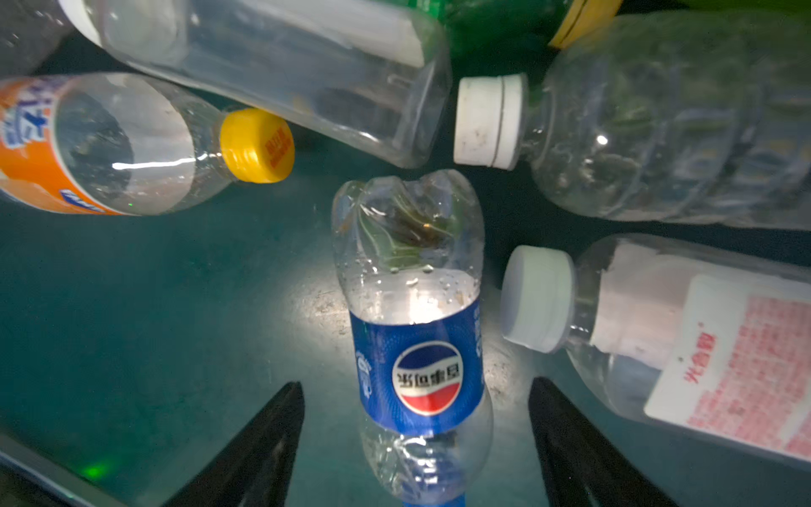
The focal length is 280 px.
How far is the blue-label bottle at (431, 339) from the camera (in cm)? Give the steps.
Physical size: about 4.7 cm
Edges: (354, 347), (481, 335)
Size in pixels = sqrt((481 - 354)^2 + (347 - 335)^2) = 128 px
Depth = focal length * physical size / size in pixels = 280 * 4.7 / 128 = 10.3 cm
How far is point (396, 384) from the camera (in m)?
0.10
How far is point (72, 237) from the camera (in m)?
0.19
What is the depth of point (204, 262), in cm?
17.7
